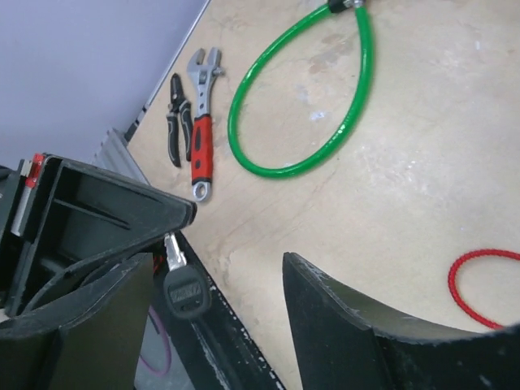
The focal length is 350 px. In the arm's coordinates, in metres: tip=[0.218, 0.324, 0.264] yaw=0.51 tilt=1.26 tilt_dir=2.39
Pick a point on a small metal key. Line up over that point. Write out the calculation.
Small metal key: pixel (186, 286)
Where the gripper would land: (401, 291)
Offset right in the picture ≈ -0.045 m
Offset up in the picture ≈ -0.007 m
Picture right, in the arm's axes = (cos(yaw), sin(yaw)) = (cos(0.51), sin(0.51)) = (0.873, 0.488)
Picture up, in the arm's axes = (-sin(yaw), cos(yaw)) = (-0.488, 0.873)
Move = offset right * picture right + offset up * picture up = -0.045 * (0.873, 0.488) + (-0.007) * (-0.488, 0.873) = (-0.036, -0.028) m
New position = tip + move = (0.218, 0.324) + (-0.036, -0.028) = (0.182, 0.296) m
Distance to move = sqrt((-0.036)^2 + (-0.028)^2) = 0.046 m
Lined up to begin with (within 0.02 m)? 0.046 >= 0.02, so no
